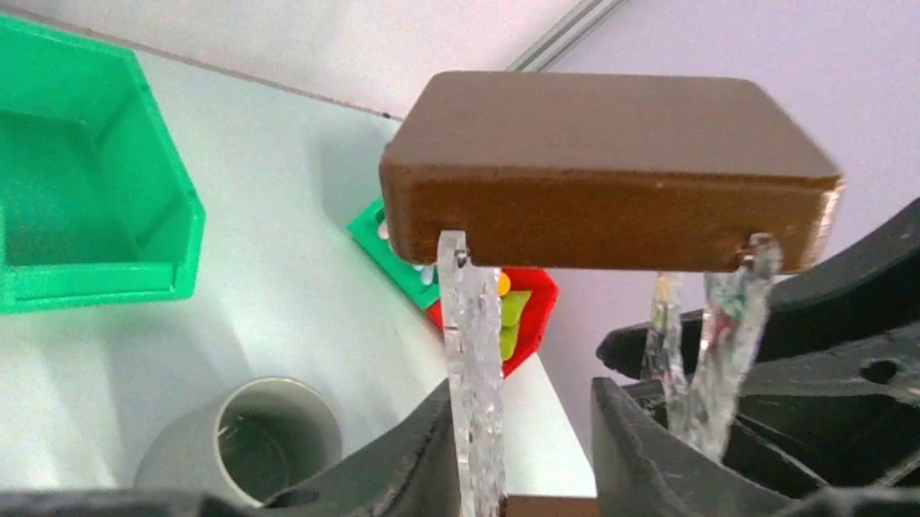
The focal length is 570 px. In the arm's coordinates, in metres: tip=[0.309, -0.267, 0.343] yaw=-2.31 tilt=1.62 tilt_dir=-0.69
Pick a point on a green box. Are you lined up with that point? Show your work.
Green box: pixel (89, 206)
Going straight down, the gripper lands: below the image
Gap right in the image ≈ -0.129 m
Gap up in the image ≈ 0.263 m
Image right, in the arm's axes = (cos(yaw), sin(yaw)) = (cos(-2.31), sin(-2.31)) = (-0.674, -0.739)
Image up, in the arm's axes = (-sin(yaw), cos(yaw)) = (0.739, -0.674)
Move = gap right × image right + gap up × image up = -0.129 × (-0.674, -0.739) + 0.263 × (0.739, -0.674) = (0.281, -0.082) m
Target = tip + move = (0.309, -0.267) + (0.281, -0.082) = (0.590, -0.349) m
Distance to move = √(0.281² + (-0.082)²) = 0.293 m
Lined up (within 0.02 m)? 0.293 ≥ 0.02, so no
